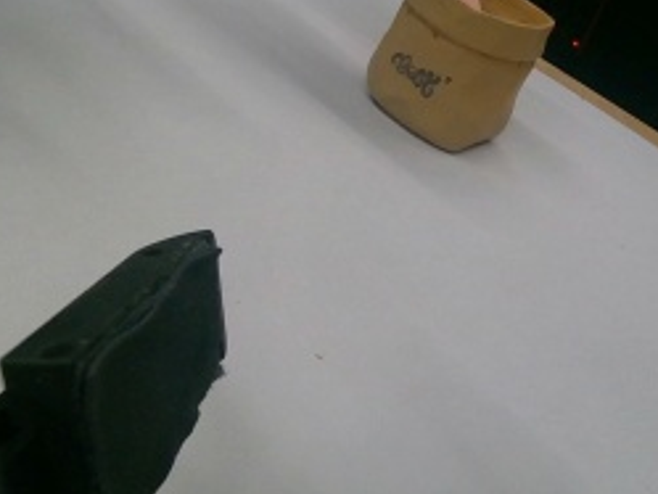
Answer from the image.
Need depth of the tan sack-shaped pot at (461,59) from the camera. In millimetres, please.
About 275 millimetres.
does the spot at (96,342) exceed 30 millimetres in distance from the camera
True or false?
True.
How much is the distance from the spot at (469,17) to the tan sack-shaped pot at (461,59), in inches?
About 0.8 inches.
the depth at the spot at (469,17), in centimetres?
About 26.2 centimetres.
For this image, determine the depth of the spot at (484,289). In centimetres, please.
About 22.9 centimetres.
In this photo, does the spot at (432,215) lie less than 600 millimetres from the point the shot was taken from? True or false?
True.
